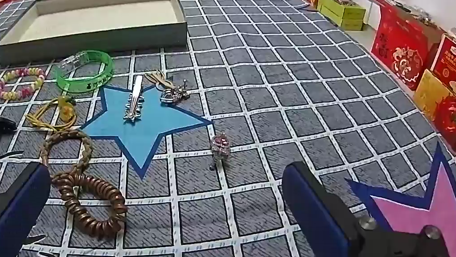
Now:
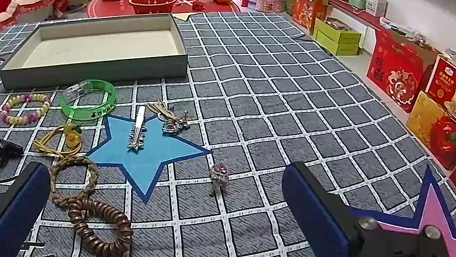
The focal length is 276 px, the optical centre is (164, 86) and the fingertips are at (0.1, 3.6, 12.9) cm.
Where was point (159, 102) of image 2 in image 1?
[157, 71]
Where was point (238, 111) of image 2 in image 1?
[241, 80]
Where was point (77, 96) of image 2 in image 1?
[73, 68]
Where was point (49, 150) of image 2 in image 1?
[43, 124]
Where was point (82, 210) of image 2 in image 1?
[74, 186]
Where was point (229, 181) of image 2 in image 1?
[231, 153]
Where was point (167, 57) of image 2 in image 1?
[165, 25]
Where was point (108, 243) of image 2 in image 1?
[101, 222]
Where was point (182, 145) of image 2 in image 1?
[181, 115]
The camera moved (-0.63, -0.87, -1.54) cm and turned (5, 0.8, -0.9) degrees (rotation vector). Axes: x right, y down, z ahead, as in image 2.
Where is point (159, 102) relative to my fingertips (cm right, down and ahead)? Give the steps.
Same point in image 1: (157, 71)
Lens distortion: small
With the camera's turn undone = (157, 71) rotated by (-5, -0.8, 0.9) degrees = (153, 95)
Disparity in y = 95 - 102 = -7 px, too small to triangulate
Estimated depth ≈ 34.8 cm
Right of the camera = (x - centre x) * depth / focal length = (159 - 164) * 34.8 / 276 = -0.6 cm
Down from the camera = (y - centre y) * depth / focal length = (102 - 86) * 34.8 / 276 = 2.0 cm
From the fingertips = (right, down, depth) - fingertips = (-0.6, 2.0, 34.8) - (0.1, 3.6, 12.9) = (-0.7, -1.6, 21.9) cm
Is that point where the fingertips would close? no
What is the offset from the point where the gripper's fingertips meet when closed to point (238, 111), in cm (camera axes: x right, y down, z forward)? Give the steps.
Same point in image 1: (241, 80)
Lens distortion: small
With the camera's turn undone = (241, 80) rotated by (-5, -0.8, 0.9) degrees = (237, 105)
Disparity in y = 105 - 111 = -6 px, too small to triangulate
Estimated depth ≈ 32.5 cm
Right of the camera ≈ 9.0 cm
Down from the camera ≈ 3.1 cm
From the fingertips = (right, down, depth) - fingertips = (9.0, 3.1, 32.5) - (0.1, 3.6, 12.9) = (8.9, -0.5, 19.6) cm
Is that point where the fingertips would close? no
